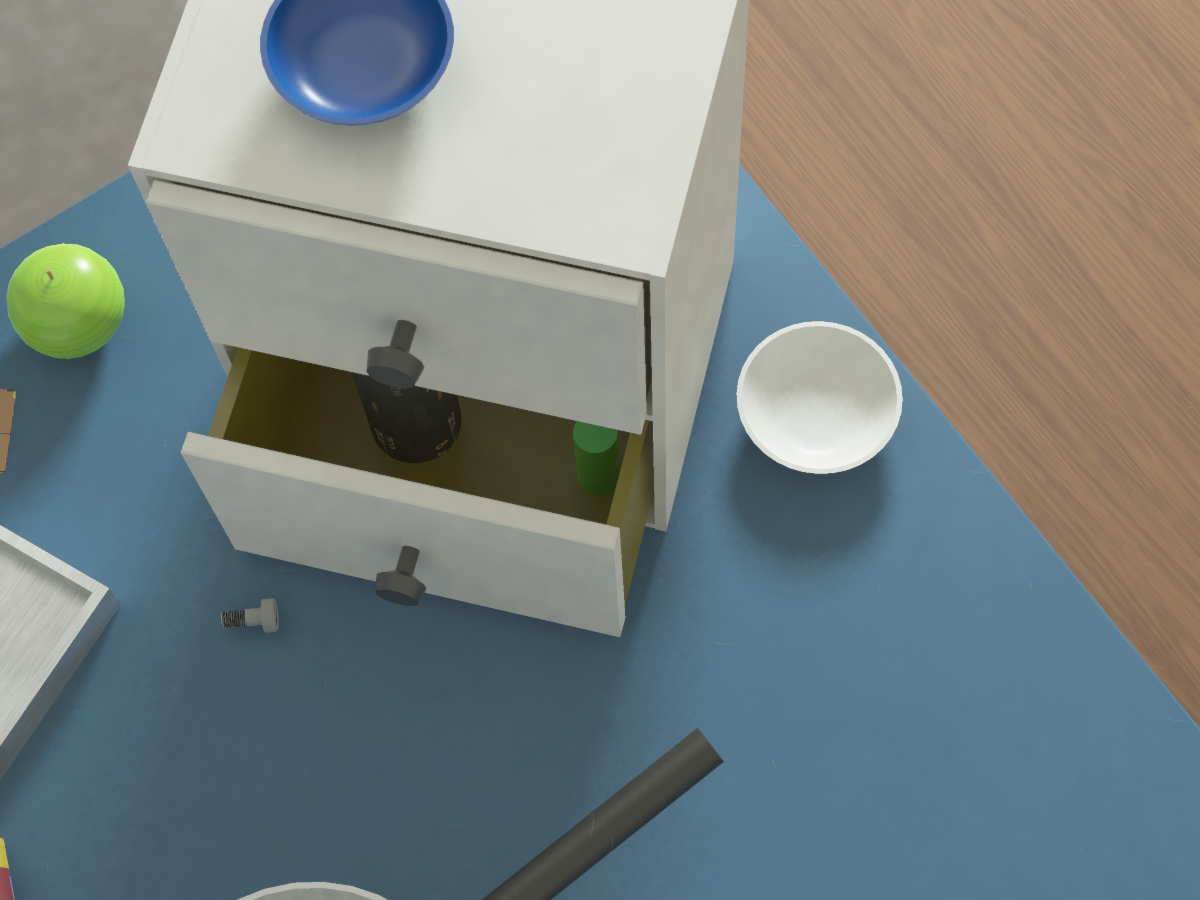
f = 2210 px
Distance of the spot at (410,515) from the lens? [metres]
1.13m
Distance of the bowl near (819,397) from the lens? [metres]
1.30m
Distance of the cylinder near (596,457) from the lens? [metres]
1.22m
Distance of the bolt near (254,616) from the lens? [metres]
1.25m
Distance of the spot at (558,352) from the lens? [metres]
1.04m
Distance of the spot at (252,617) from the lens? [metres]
1.25m
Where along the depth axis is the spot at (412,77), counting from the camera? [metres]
1.00m
